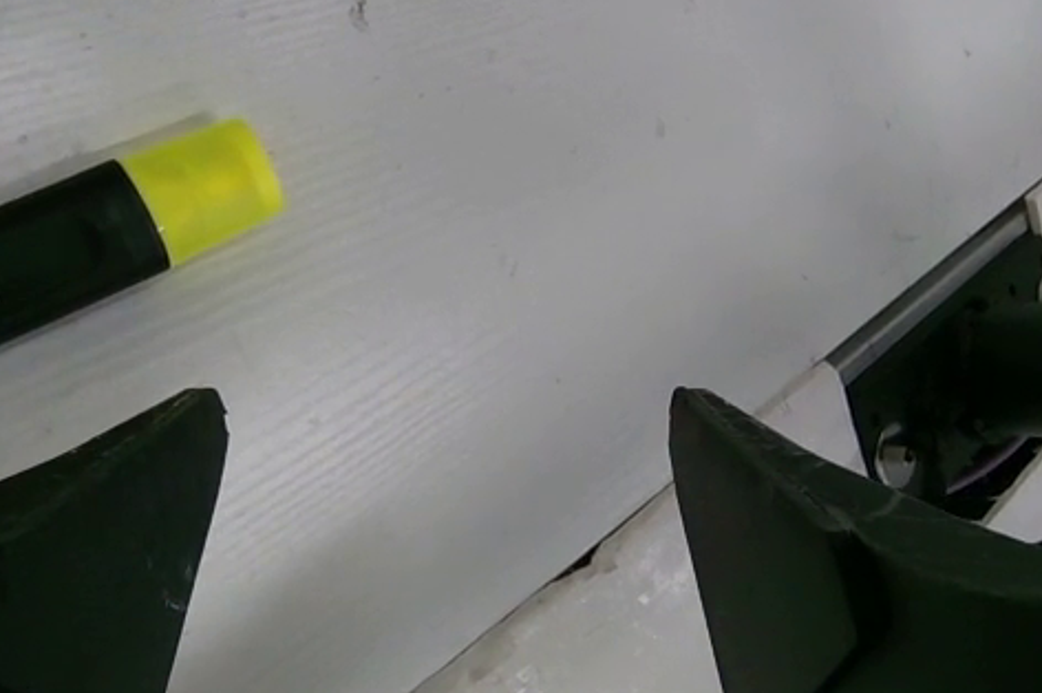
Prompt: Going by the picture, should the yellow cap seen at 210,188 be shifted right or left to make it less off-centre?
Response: Right.

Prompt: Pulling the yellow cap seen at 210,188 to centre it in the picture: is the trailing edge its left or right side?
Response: Left.

